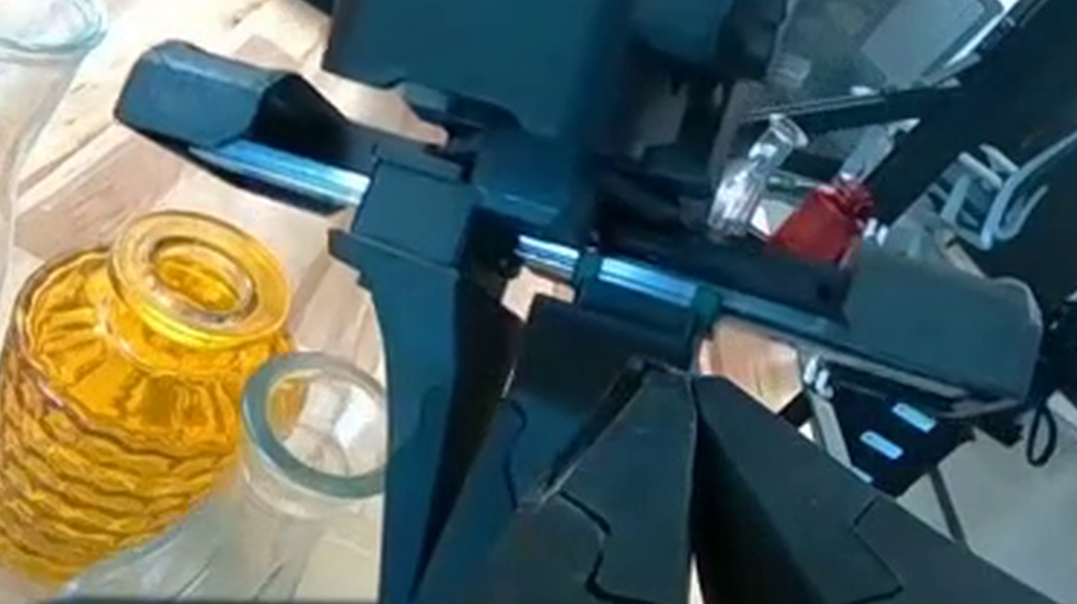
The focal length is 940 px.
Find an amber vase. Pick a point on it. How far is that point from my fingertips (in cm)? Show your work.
Where the fingertips would meet: at (699, 420), depth ≈ 11.0 cm
Amber vase: at (146, 329), depth ≈ 22.5 cm
Forward = object depth − fingertip depth = 22.5 − 11.0 = 11.5 cm
Right of the fingertips ≈ -12.2 cm
Down from the fingertips ≈ -0.1 cm
Total distance = √(forward² + right² + down²) = √(11.5² + (-12.2)² + (-0.1)²) = 16.8 cm
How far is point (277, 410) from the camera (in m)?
0.24
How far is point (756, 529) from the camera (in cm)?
7.5
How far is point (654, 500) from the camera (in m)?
0.07
